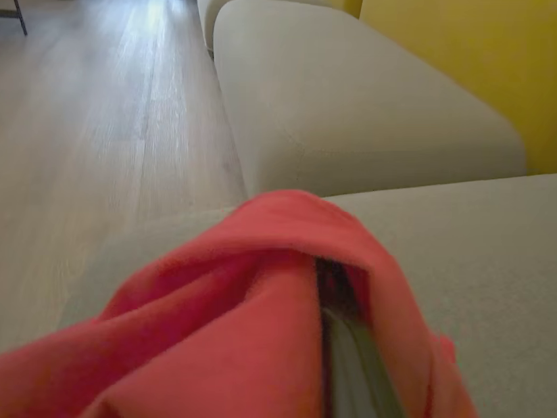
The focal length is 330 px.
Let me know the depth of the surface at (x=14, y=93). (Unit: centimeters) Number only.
123.6
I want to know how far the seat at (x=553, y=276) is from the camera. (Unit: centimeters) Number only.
31.1
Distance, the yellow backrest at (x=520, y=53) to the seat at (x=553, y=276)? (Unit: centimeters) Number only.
55.8
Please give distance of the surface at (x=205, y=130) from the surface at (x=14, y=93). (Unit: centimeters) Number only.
71.2
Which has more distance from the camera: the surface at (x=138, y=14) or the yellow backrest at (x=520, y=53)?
surface at (x=138, y=14)
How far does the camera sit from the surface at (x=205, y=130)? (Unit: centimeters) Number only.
114.7
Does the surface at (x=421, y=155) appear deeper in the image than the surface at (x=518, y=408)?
Yes.
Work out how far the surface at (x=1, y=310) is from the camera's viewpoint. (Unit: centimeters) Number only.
64.5
